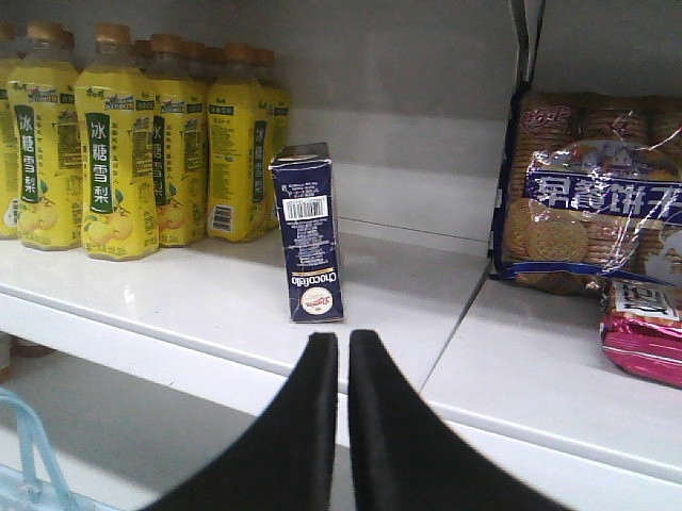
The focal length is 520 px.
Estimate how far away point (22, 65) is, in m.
0.490
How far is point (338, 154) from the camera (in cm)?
66.6
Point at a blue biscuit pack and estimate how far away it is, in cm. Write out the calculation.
Position in the image: (302, 167)
Endpoints: (281, 235), (336, 231)
Span in the image = sqrt((336 - 281)**2 + (235 - 231)**2) = 55 px
Physical span ~ 3.9 cm
Distance = focal length * physical span / span in the image = 520 * 3.9 / 55 = 36.9 cm
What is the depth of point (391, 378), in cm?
9.4
